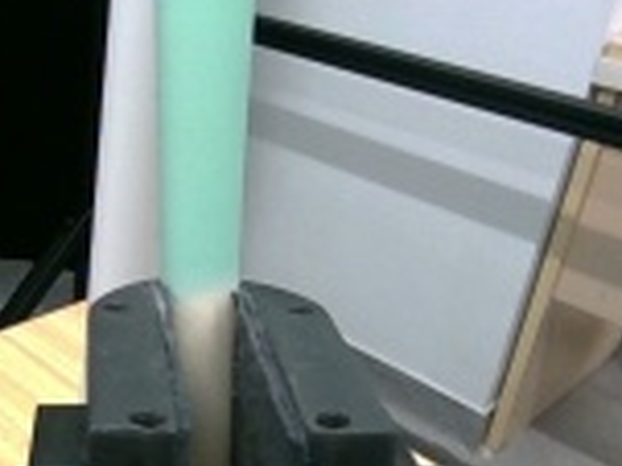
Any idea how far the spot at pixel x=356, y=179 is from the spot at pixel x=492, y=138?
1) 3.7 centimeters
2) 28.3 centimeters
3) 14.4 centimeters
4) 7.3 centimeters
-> 2
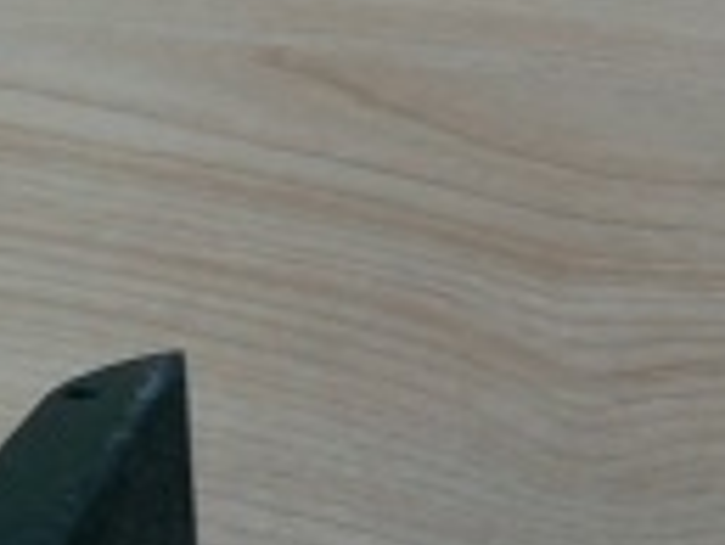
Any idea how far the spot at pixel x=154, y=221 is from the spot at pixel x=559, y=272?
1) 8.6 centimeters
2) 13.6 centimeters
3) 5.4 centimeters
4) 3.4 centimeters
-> 3
